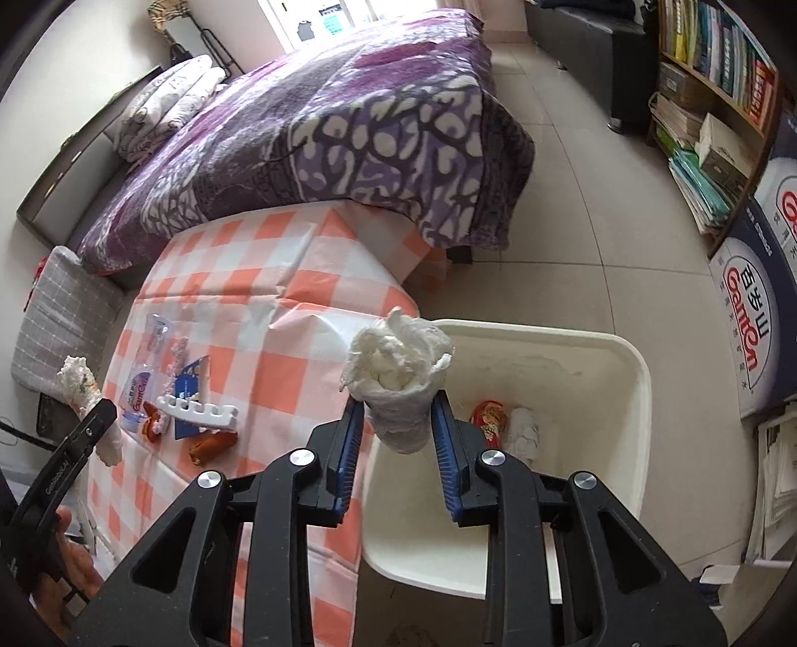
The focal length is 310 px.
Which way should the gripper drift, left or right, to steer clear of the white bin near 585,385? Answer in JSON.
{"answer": "left"}
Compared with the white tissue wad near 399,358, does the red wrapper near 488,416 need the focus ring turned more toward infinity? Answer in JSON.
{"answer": "yes"}
